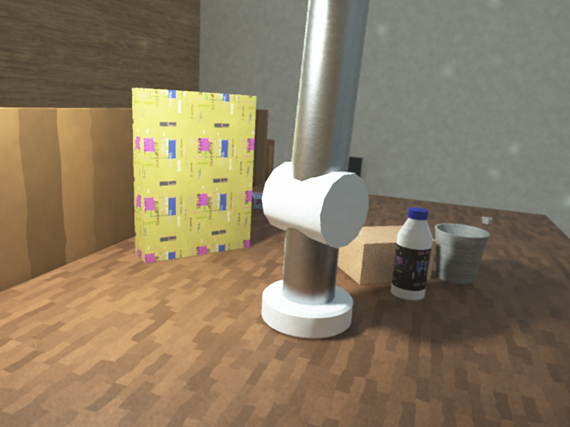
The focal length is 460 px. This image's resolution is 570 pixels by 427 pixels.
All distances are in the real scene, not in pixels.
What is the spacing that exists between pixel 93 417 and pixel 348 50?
456mm

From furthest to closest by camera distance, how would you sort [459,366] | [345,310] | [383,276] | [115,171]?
[115,171], [383,276], [345,310], [459,366]

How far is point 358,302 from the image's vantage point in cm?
68.4

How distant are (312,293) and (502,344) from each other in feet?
0.835

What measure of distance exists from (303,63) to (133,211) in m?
0.538

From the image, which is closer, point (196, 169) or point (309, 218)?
point (309, 218)

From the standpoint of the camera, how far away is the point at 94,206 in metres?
0.819

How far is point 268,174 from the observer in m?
2.431

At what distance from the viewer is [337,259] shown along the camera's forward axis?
23.45 inches

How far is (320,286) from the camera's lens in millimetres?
579

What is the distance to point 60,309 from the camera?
607 mm

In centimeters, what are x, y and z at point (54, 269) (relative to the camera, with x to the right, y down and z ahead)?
(-37.7, 9.2, 74.8)

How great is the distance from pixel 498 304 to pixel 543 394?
237 mm

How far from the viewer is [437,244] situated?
79.7cm

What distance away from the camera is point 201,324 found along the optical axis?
0.591 metres

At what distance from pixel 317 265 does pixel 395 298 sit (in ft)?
0.662

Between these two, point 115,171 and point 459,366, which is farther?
point 115,171

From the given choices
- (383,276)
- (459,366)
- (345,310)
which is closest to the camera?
(459,366)

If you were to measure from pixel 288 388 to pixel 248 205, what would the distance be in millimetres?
463

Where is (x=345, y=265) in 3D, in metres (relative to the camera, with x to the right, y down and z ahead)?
(0.106, 0.090, 0.798)

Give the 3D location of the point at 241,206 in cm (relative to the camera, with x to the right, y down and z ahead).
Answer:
(-8.4, -1.4, 87.4)

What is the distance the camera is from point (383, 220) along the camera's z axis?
1.186m
